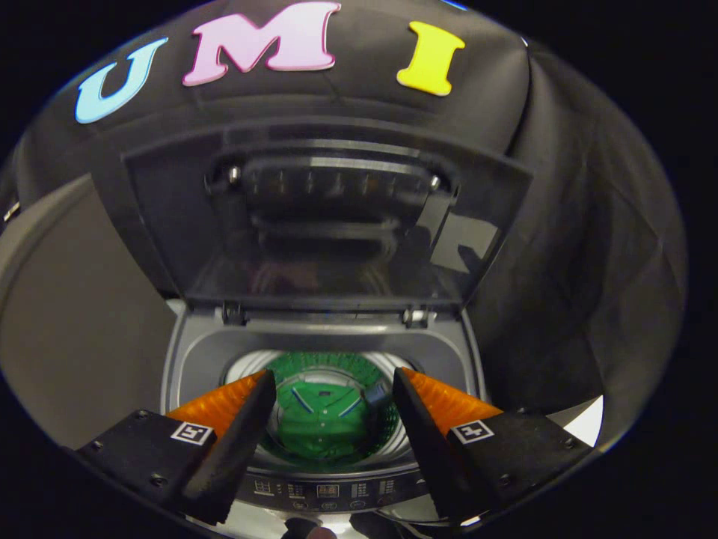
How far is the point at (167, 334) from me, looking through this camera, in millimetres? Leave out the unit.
243
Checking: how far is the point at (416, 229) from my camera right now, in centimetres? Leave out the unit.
22.5
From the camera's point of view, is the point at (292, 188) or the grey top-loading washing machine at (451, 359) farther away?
grey top-loading washing machine at (451, 359)
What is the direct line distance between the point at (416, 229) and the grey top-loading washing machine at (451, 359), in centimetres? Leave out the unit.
19.9
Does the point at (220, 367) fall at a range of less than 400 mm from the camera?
yes
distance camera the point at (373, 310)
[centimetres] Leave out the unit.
29.9
